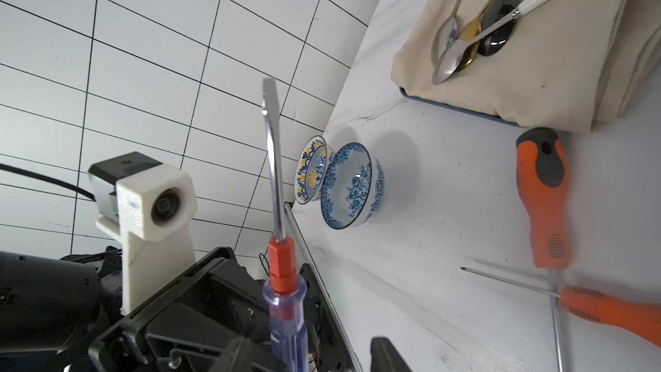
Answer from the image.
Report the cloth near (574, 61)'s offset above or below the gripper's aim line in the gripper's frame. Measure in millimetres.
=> It's 84 millimetres up in the gripper's frame.
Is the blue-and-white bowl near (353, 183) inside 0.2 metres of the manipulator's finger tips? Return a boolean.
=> False
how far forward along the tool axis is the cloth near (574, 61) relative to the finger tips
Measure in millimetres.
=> Roughly 153 millimetres ahead of the tips.
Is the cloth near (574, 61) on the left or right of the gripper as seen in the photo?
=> Confirmed: right.
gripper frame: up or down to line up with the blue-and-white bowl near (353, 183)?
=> It's down in the gripper's frame.
